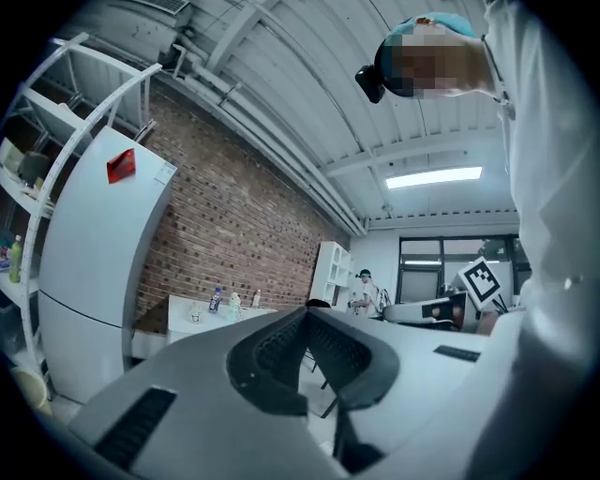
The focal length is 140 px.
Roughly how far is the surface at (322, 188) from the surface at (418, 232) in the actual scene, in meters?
2.35

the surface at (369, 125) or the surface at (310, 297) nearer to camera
surface at (369, 125)

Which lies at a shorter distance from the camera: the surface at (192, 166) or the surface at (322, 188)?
surface at (192, 166)

